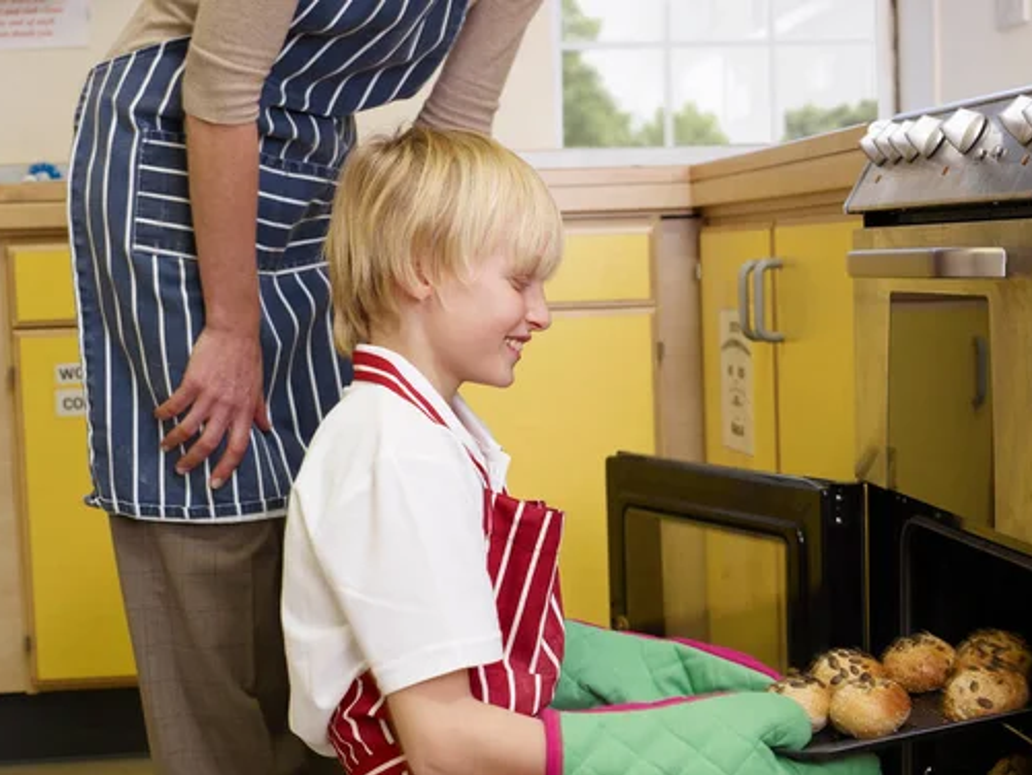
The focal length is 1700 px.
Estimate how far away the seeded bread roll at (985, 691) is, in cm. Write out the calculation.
Edge pixels: (941, 698), (1028, 684)
True size ≈ 7.1 cm
Size in the image = √((1028 - 941)² + (698 - 684)²) = 88 px
Distance from the camera = focal length · true size / size in the image = 1700 · 7.1 / 88 = 137.2 cm
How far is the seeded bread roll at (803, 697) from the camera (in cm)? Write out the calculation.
Edge pixels: (776, 681), (825, 727)
True size ≈ 5.4 cm
Size in the image = √((825 - 776)² + (727 - 681)²) = 67 px
Distance from the camera = focal length · true size / size in the image = 1700 · 5.4 / 67 = 137.0 cm
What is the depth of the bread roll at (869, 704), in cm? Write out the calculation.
Edge pixels: (828, 708), (911, 708)
True size ≈ 6.6 cm
Size in the image = 911 - 828 = 83 px
Distance from the camera = focal length · true size / size in the image = 1700 · 6.6 / 83 = 135.2 cm
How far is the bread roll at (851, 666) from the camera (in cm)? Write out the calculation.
Edge pixels: (810, 676), (876, 659)
True size ≈ 5.8 cm
Size in the image = √((876 - 810)² + (676 - 659)²) = 68 px
Distance from the camera = focal length · true size / size in the image = 1700 · 5.8 / 68 = 145.0 cm
